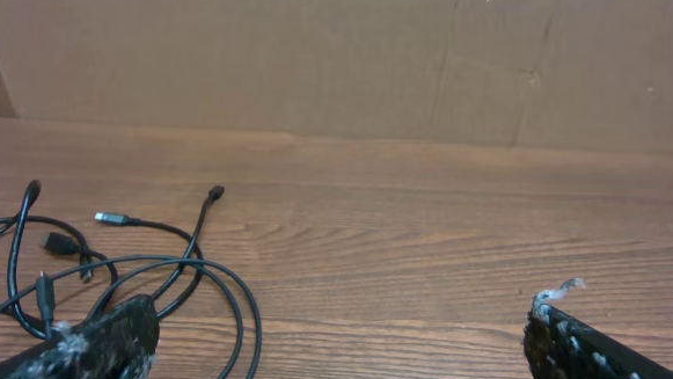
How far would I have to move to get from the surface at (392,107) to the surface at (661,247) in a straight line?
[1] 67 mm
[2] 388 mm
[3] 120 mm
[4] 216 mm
2
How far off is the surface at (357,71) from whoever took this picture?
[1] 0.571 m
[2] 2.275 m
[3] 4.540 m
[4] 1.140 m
1
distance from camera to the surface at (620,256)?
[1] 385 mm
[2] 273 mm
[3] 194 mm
1
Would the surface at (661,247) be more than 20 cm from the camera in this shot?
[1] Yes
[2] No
1
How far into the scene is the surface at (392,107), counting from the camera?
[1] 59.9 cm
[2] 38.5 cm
1
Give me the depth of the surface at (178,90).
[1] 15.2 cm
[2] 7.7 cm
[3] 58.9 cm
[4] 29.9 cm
3
